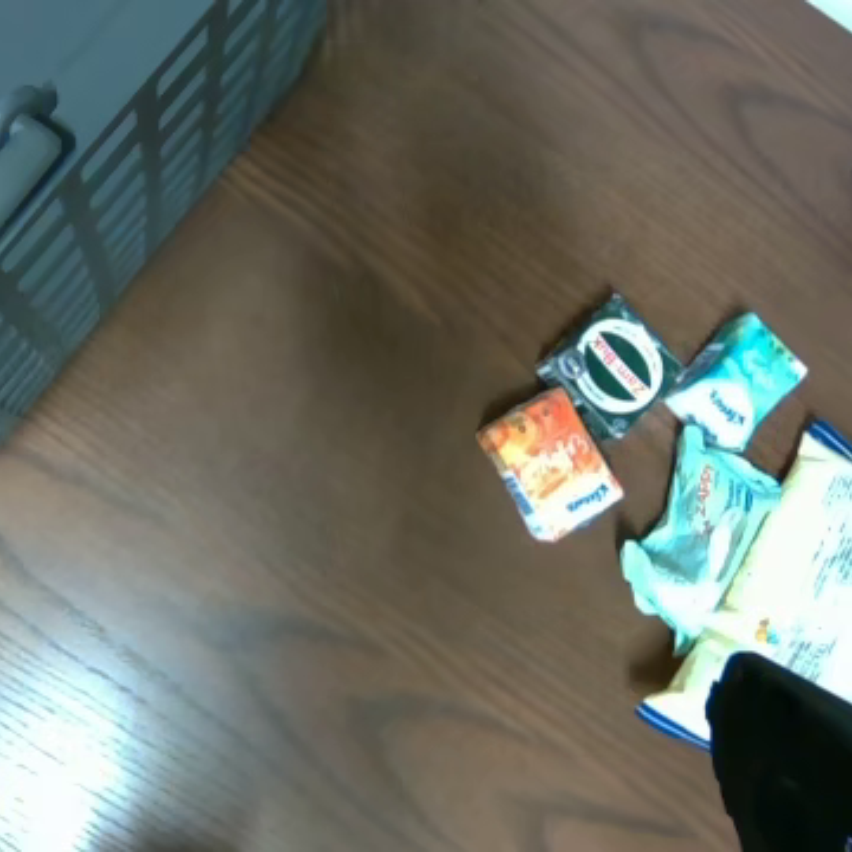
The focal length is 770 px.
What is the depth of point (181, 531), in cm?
42.6
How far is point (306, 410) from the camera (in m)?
0.44
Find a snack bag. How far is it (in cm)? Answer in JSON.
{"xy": [682, 564], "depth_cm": 43.8}
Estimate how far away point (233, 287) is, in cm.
44.6
